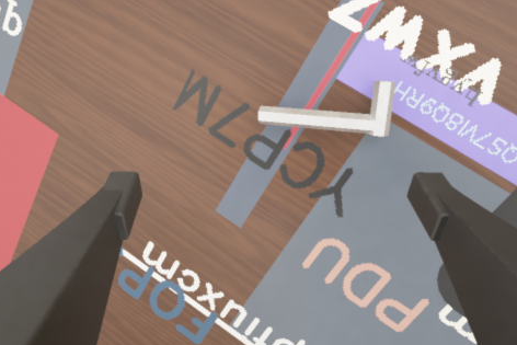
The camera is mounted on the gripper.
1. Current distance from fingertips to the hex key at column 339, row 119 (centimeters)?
About 4.5 centimeters straight-line.
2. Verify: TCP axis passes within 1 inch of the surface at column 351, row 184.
No.
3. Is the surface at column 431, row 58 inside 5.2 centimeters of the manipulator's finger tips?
No.
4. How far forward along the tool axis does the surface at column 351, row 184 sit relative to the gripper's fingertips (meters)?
Roughly 0.031 meters ahead of the tips.
